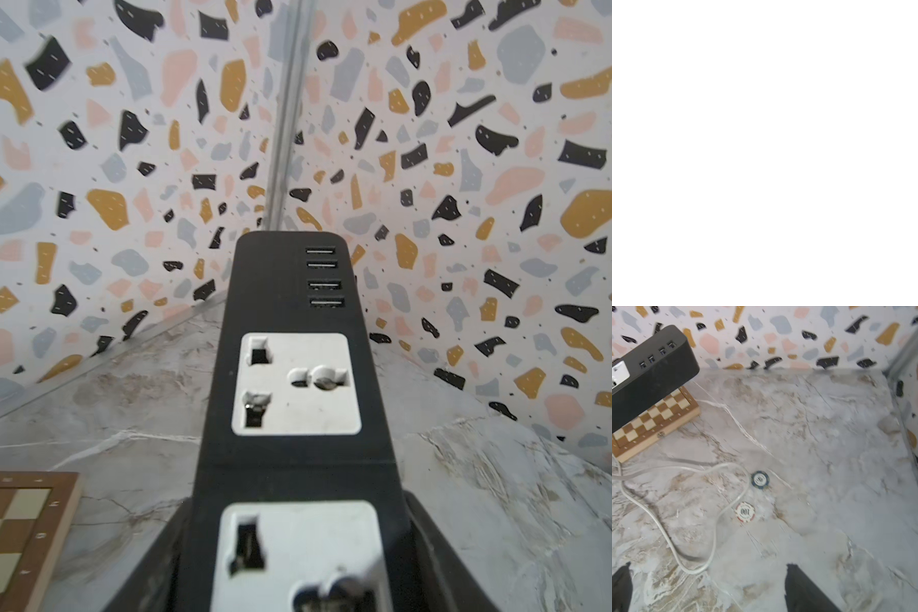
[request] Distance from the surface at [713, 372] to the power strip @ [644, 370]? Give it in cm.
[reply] 47.3 cm
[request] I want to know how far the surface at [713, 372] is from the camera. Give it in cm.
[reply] 58.0 cm
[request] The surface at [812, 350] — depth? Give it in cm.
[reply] 58.5 cm
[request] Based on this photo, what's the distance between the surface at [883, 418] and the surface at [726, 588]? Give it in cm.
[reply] 50.3 cm
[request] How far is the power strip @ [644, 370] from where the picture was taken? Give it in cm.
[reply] 14.4 cm
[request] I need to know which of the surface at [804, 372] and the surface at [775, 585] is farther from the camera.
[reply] The surface at [804, 372]
